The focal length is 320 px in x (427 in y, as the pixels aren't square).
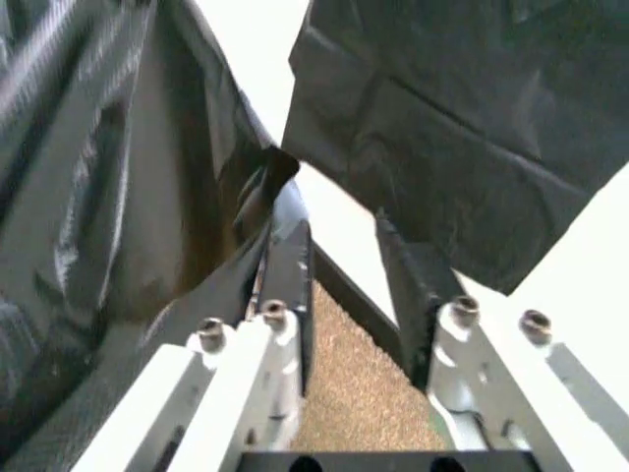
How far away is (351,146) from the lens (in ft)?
1.195

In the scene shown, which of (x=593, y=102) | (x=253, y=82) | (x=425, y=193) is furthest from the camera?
(x=253, y=82)

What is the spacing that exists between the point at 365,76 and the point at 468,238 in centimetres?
17.7

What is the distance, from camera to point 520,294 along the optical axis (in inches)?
15.54

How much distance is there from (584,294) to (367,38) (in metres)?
0.325

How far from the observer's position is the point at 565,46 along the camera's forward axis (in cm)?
25.2

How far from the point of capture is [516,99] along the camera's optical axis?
0.280 meters

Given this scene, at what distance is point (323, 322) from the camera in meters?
0.542

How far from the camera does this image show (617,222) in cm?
32.0

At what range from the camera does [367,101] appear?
0.335 metres

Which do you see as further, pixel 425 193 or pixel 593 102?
pixel 425 193

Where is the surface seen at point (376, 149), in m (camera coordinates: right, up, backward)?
(0.072, 0.073, -0.349)

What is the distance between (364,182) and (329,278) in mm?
222

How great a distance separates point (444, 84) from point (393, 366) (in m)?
0.363

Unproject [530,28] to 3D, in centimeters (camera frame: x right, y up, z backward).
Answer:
(17.8, 12.8, -25.5)

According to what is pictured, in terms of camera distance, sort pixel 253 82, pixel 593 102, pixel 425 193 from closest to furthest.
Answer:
pixel 593 102 < pixel 425 193 < pixel 253 82

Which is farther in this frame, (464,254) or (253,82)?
(253,82)

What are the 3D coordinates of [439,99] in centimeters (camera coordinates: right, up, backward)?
(12.3, 10.0, -30.4)

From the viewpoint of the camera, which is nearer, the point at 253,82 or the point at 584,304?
the point at 584,304

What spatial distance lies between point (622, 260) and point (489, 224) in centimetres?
13.6

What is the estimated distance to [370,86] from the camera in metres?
0.328

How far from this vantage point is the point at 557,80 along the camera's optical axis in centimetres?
26.5
